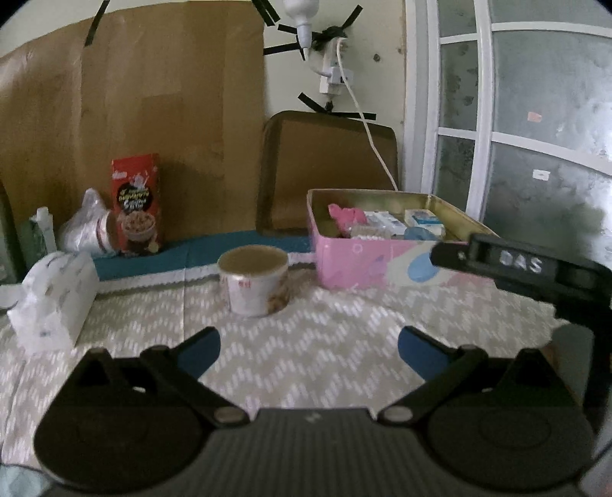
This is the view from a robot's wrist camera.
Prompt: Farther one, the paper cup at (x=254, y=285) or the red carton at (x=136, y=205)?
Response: I think the red carton.

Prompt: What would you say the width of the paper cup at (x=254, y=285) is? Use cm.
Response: Just about 7.1 cm.

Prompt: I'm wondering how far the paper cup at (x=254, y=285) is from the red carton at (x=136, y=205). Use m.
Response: Approximately 0.311 m.

